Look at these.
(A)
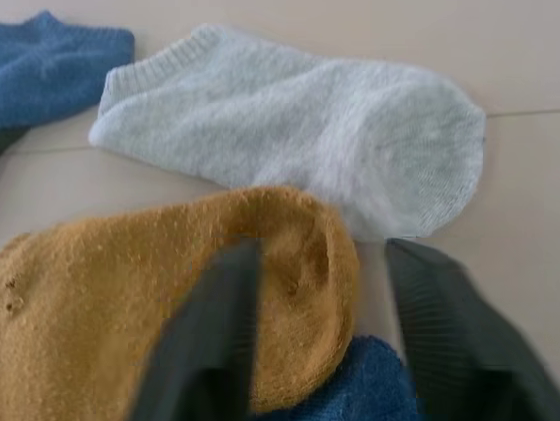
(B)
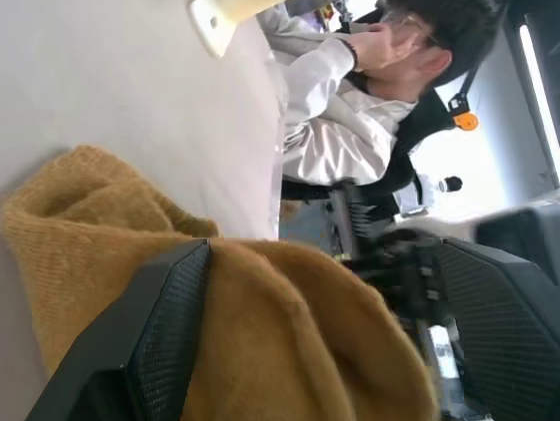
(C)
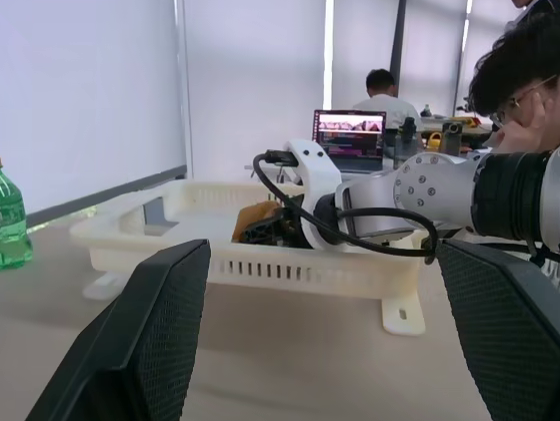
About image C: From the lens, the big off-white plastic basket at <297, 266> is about thirteen inches away.
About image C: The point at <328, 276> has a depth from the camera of thirteen inches.
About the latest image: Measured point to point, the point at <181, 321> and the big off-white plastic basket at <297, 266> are ten inches apart.
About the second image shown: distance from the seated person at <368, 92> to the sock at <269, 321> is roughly thirty-three inches
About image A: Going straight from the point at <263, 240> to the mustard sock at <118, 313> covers two inches.
